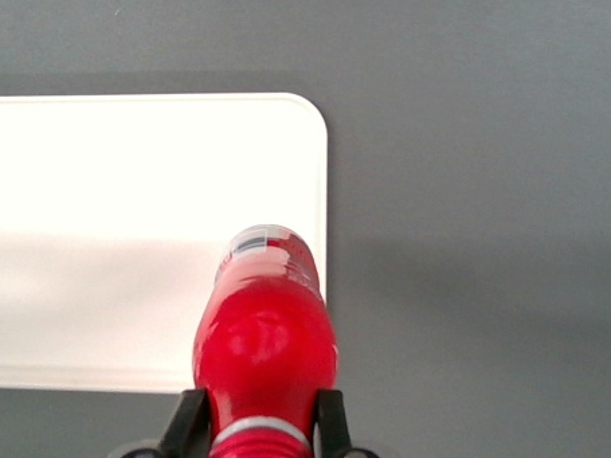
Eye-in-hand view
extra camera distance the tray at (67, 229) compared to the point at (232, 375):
30 cm
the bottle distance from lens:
16 cm
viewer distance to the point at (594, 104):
43 cm
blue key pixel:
no blue key in view
